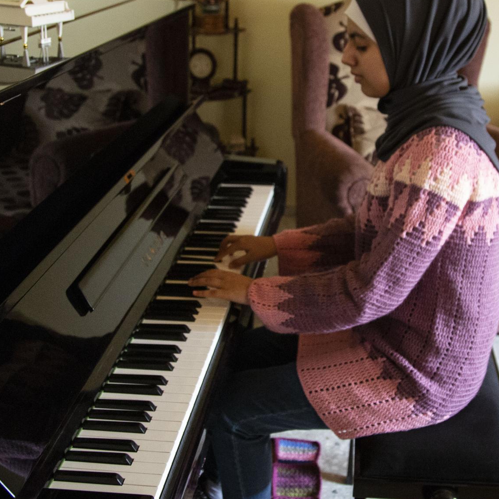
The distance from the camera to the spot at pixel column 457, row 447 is 2.16 m.
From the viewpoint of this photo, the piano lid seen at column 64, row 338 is 1.81 m away.
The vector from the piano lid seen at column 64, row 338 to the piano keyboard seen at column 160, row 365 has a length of 0.26 m.
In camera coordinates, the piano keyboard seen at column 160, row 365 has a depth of 2.01 m.
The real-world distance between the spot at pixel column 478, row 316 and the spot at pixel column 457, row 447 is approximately 0.30 m.
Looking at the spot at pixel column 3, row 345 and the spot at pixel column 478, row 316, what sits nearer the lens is the spot at pixel column 3, row 345.
